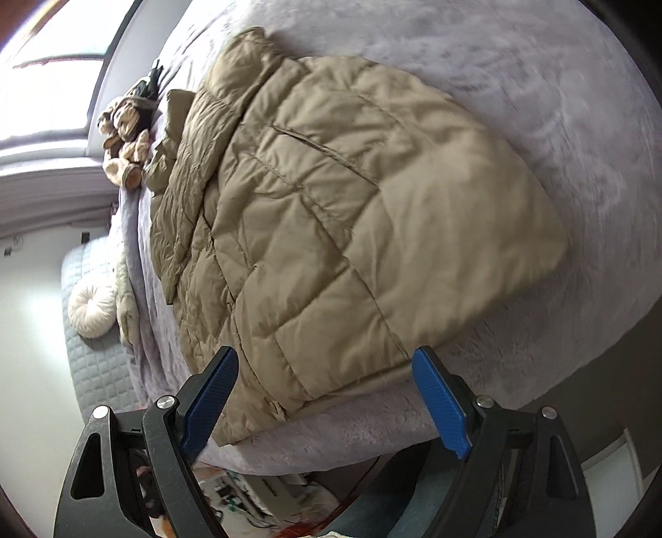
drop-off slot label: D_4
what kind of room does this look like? It looks like a bedroom, with a bed and a window.
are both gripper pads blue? Yes, both are blue.
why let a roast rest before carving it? Resting helps the meat hold on to its juices when it's cut.
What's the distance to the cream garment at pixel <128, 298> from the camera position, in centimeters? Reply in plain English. The camera is separated from the cream garment at pixel <128, 298> by 72.8cm.
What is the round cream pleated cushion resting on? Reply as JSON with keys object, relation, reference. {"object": "round cream pleated cushion", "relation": "on", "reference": "pale grey quilted surface"}
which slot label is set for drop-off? D_4
